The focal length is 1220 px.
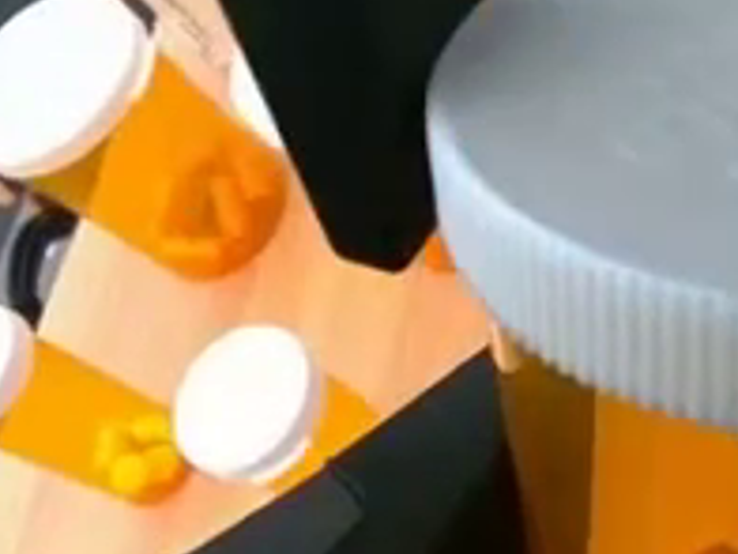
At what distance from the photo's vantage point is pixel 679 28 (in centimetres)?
6.1

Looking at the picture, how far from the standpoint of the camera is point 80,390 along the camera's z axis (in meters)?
0.276

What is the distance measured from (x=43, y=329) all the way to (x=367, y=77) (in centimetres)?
29.6

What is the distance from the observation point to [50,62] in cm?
28.4

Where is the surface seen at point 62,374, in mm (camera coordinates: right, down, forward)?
(-59, 19, 270)

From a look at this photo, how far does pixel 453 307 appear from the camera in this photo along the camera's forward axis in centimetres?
28.2

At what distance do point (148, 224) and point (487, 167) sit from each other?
25.7 cm

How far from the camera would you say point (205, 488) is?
0.296 metres

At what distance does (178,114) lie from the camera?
11.49 inches

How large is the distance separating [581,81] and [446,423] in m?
0.031

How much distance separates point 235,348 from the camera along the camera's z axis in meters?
0.226

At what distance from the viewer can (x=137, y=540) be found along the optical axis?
0.299 meters

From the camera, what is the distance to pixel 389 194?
6.6 centimetres

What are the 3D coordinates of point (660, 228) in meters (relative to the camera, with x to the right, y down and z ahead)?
(0.012, -0.002, 0.049)

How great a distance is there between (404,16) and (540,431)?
0.022 m

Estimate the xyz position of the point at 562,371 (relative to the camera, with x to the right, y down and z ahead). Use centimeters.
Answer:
(0.9, 0.4, 5.4)
